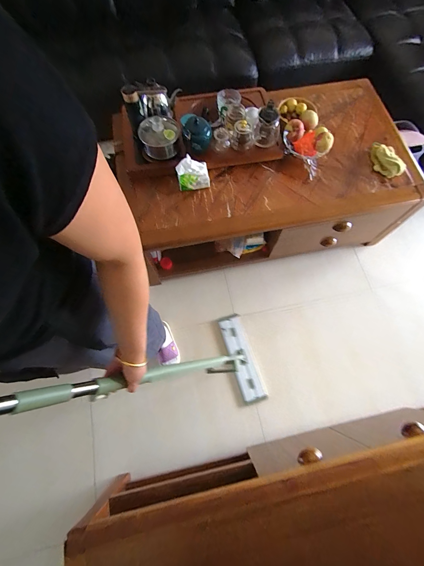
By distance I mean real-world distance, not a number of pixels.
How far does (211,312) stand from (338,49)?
186.2 centimetres

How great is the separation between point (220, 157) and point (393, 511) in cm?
142.0

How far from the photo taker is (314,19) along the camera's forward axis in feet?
5.50

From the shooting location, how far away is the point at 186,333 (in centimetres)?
133.9

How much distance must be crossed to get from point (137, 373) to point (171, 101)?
1173 millimetres

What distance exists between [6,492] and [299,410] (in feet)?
4.94

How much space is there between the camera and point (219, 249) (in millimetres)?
1360

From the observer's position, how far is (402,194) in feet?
3.67

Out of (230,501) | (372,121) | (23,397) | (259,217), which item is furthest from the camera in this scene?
(372,121)

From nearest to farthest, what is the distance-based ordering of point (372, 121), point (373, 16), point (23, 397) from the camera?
point (23, 397) < point (372, 121) < point (373, 16)

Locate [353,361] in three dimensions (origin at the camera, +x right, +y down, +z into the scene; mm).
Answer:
(756, 422, 1363)

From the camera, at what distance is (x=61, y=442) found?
1.39m

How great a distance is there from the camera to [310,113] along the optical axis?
3.591 feet

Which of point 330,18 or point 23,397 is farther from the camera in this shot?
point 330,18

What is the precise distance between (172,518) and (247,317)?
0.87 m

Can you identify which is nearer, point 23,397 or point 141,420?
point 23,397

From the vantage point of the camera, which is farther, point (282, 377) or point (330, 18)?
point (330, 18)

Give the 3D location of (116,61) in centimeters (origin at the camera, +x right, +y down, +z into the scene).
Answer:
(-51.8, -120.4, 138.3)

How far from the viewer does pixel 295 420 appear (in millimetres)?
1208

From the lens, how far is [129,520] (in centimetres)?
76.7

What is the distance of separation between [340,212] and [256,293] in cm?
59.0

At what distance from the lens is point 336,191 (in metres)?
1.16

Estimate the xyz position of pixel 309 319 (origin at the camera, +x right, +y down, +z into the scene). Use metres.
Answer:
(0.534, 0.198, 1.389)
